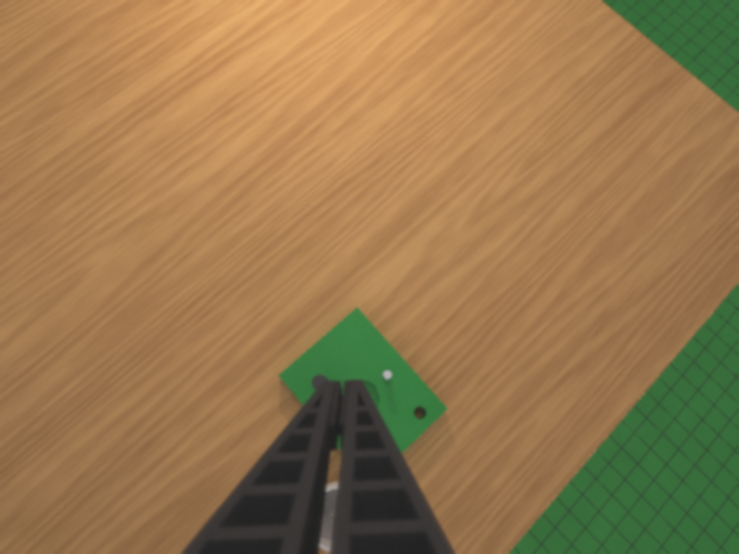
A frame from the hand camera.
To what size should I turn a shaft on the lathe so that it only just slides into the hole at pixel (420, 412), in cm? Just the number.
1.2
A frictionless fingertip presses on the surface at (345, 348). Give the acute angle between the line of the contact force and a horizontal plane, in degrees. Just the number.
90
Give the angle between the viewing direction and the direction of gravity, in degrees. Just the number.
15
